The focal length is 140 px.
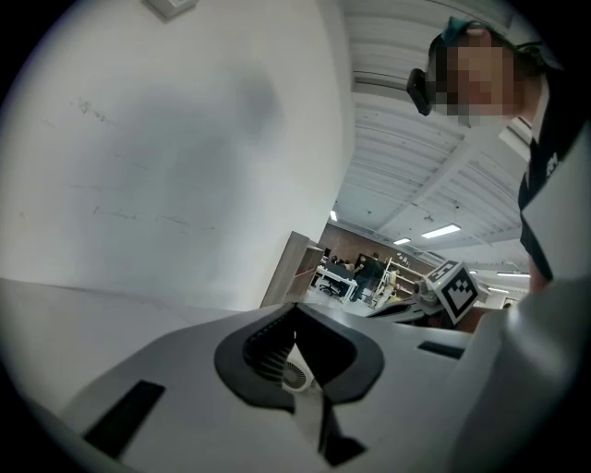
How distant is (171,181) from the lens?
23.1cm

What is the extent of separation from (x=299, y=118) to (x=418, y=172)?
7.226 ft

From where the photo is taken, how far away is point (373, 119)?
1.221 meters

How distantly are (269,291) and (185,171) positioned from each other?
33.55 inches

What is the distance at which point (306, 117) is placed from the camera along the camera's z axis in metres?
0.546

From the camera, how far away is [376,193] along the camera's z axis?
281.8 cm

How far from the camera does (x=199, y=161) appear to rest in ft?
0.882

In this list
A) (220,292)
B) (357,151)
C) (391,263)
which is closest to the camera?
(220,292)

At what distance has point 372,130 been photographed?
54.61 inches

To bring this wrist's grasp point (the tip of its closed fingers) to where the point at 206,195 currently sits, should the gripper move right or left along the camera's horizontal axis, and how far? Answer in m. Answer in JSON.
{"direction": "left", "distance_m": 0.244}

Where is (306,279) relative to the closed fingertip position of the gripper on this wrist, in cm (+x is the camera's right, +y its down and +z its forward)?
(10.8, 44.5, 142.5)

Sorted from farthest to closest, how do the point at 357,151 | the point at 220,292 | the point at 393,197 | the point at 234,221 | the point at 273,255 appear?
the point at 393,197 > the point at 357,151 > the point at 273,255 > the point at 220,292 > the point at 234,221

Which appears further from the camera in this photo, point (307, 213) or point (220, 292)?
point (307, 213)

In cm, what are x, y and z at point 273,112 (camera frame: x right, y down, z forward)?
(-7.6, -42.5, 38.4)

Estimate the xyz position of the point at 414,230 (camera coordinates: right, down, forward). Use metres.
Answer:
(3.658, -0.157, 3.555)

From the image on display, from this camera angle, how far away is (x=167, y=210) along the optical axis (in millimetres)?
247

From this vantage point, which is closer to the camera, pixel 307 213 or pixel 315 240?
pixel 307 213

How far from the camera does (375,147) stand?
1637 mm

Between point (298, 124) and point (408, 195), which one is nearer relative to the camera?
point (298, 124)

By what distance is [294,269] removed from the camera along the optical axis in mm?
880

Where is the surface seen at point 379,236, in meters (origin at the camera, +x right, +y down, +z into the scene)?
(3.137, 0.052, 4.742)

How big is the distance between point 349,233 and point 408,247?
2423 millimetres

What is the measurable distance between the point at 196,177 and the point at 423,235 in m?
4.061

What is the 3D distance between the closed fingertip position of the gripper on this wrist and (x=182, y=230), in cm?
35.6

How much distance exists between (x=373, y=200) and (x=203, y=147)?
3.669 meters

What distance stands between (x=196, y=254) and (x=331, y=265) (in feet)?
11.793

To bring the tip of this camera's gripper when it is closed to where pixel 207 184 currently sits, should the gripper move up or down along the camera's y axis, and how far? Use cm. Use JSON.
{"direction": "up", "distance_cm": 18.7}
